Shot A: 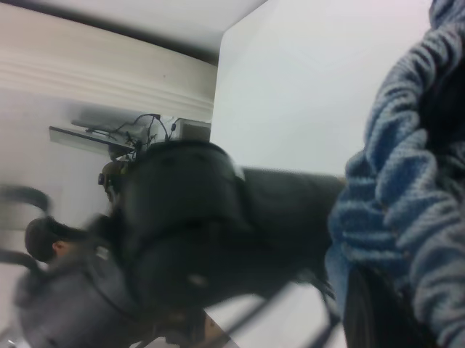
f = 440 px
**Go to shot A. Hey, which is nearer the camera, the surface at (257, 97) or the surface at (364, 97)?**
The surface at (364, 97).

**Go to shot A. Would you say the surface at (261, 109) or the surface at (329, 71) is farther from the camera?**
The surface at (261, 109).

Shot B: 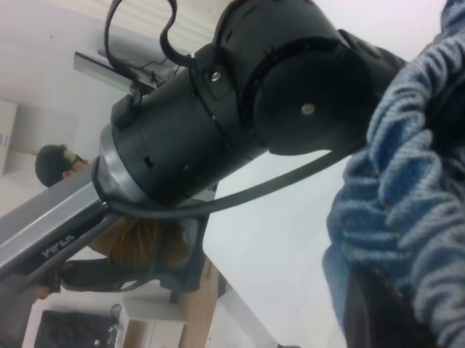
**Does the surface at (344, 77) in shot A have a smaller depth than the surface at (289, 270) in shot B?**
Yes.

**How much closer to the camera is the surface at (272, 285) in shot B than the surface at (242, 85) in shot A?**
159 millimeters.

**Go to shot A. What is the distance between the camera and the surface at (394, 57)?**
440 millimeters.

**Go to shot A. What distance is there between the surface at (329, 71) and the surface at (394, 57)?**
113 millimeters.

